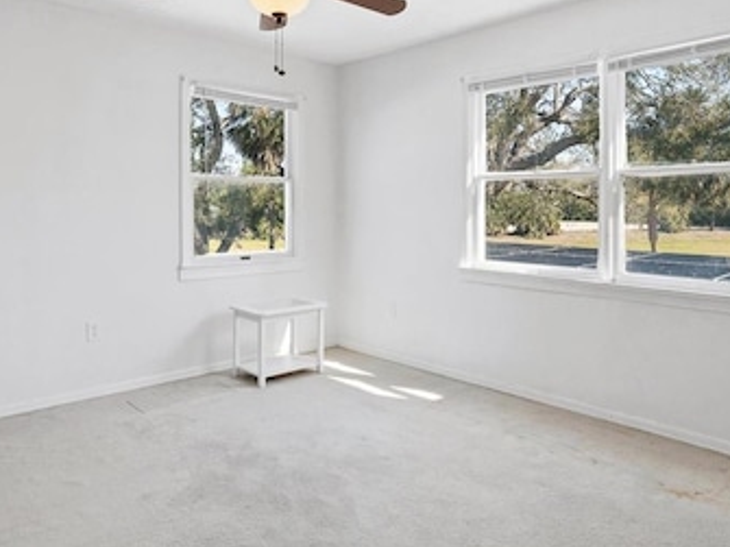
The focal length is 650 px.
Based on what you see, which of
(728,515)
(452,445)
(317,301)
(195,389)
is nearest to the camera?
(728,515)

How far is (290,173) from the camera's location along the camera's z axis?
5174mm

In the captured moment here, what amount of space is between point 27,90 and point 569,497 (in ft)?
11.9

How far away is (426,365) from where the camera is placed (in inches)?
192

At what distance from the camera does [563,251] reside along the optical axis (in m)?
4.06

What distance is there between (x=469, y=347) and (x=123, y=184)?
8.49ft

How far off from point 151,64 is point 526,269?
9.37 ft

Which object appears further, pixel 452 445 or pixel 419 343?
pixel 419 343

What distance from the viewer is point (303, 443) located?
342 centimetres

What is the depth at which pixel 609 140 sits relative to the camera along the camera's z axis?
3711 millimetres

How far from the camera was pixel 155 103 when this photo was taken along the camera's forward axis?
4.30m

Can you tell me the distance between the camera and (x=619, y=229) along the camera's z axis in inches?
148

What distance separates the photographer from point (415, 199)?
4868 mm

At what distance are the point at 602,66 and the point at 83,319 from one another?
3.51m

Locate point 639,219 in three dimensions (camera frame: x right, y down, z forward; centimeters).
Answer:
(155, -32, 366)

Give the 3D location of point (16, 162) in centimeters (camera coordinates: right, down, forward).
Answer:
(-204, -66, 372)

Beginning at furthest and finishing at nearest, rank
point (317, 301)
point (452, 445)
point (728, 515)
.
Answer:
1. point (317, 301)
2. point (452, 445)
3. point (728, 515)

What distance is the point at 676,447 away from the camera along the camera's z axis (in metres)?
3.40

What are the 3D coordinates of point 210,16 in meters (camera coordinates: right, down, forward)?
(-1.00, -1.66, 4.02)

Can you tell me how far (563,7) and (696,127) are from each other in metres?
1.10

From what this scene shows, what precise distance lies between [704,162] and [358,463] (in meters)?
2.34

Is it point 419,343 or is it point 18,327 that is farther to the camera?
point 419,343
